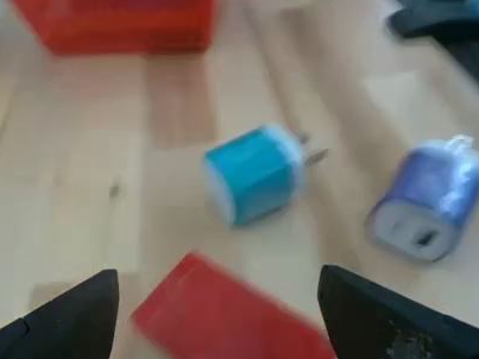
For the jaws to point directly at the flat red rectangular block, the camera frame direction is down.
